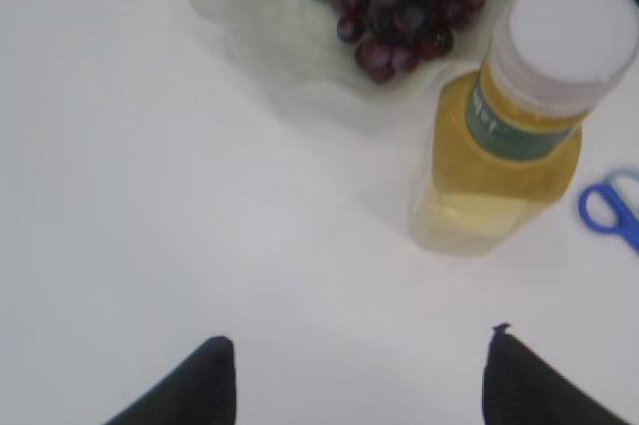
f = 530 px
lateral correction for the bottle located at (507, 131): Right.
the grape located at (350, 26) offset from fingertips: Left: 3 millimetres, up: 72 millimetres and forward: 275 millimetres.
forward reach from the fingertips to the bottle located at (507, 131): 80 millimetres.
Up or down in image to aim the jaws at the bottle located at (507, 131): Up.
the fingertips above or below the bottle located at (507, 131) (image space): Below.
